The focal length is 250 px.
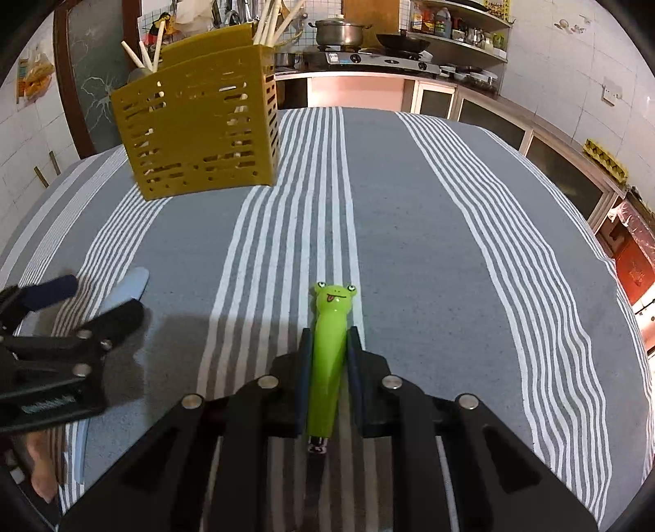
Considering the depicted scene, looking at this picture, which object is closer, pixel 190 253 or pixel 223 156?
pixel 190 253

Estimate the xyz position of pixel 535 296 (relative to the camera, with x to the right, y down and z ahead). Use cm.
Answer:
(14.6, 2.0, 13.3)

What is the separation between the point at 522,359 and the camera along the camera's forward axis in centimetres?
10.8

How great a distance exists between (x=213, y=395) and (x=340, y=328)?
73 mm

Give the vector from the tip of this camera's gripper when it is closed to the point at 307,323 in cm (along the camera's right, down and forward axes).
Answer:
(-1.2, -0.7, 0.4)

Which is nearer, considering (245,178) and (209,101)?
(209,101)

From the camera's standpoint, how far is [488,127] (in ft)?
3.354

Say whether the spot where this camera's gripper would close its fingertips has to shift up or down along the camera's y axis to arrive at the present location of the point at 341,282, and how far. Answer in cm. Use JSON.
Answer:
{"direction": "up", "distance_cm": 2.8}

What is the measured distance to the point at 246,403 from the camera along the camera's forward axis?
0.067 m

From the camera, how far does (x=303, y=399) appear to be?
75 mm

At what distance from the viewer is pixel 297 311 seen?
0.451 feet

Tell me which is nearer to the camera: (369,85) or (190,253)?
(190,253)

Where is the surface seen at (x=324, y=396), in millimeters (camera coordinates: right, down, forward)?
(-2, 56, 100)

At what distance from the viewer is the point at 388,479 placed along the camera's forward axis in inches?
3.18

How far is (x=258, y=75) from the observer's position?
14.5 cm

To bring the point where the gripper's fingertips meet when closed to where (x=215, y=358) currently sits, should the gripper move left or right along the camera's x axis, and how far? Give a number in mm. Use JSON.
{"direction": "left", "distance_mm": 61}

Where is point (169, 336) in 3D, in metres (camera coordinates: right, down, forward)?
(-0.094, 0.040, 0.124)

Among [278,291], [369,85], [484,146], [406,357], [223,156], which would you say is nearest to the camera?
[406,357]

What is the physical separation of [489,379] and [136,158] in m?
0.331

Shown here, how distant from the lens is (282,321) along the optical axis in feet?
0.438

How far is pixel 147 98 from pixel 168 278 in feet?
0.525

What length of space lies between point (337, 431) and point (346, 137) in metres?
0.302

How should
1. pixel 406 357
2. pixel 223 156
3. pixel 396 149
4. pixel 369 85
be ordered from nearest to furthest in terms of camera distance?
pixel 406 357 → pixel 223 156 → pixel 396 149 → pixel 369 85

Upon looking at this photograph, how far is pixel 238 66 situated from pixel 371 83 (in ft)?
3.870

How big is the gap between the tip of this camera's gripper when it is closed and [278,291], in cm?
4.1

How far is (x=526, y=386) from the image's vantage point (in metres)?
0.099

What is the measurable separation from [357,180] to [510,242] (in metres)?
0.145
